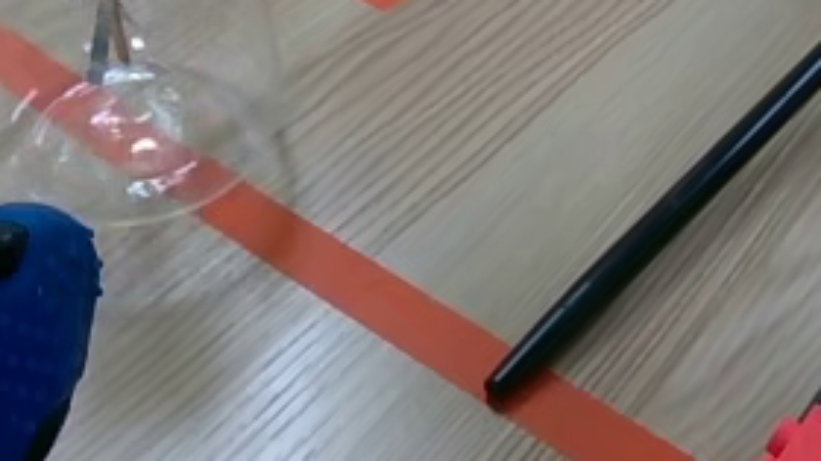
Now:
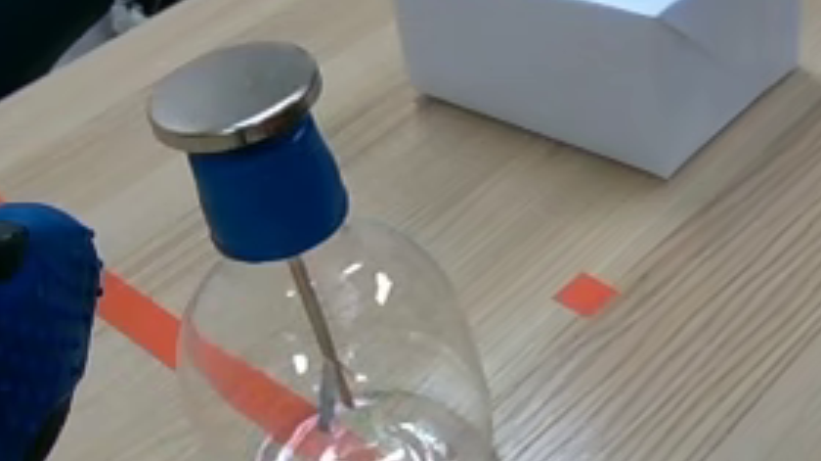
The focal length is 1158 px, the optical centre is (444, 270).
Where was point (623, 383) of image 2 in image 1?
[418, 74]
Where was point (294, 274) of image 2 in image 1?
out of view
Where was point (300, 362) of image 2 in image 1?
out of view
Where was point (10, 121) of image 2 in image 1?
out of view
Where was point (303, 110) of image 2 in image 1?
out of view
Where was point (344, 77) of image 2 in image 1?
out of view
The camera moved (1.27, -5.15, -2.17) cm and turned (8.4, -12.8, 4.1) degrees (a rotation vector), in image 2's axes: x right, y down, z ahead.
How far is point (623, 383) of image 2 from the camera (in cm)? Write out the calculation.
In image 1: (418, 74)
Lens distortion: small
Without the rotation = (418, 74) rotated by (-8.4, 12.8, -4.1) degrees = (671, 237)
Shift in y = 237 - 383 = -146 px
Pixels from centre = 237 - 270 = -33 px
Depth = (focal length × move down - pixels from centre × move ahead) / shift = (1158 × (-5.15) - (-33) × (-2.17)) / (-146) = (-5963.7 - 71.61) / (-146) = -6035.31 / (-146) = 41.3 cm
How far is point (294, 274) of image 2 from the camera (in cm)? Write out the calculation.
In image 1: out of view, so can't triangulate
Estimated depth ≈ 32.0 cm
